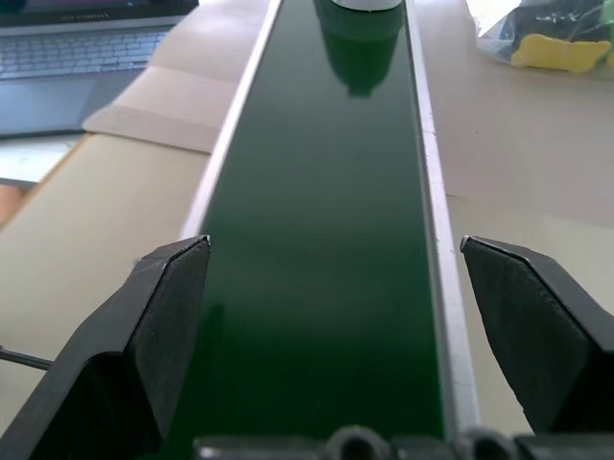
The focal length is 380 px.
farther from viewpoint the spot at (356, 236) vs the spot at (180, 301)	spot at (356, 236)
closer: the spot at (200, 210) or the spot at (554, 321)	spot at (554, 321)
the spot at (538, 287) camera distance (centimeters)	7
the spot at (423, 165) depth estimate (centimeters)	14
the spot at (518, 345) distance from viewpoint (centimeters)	8
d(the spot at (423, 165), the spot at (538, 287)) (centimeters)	8
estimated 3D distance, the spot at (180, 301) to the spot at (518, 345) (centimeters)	7
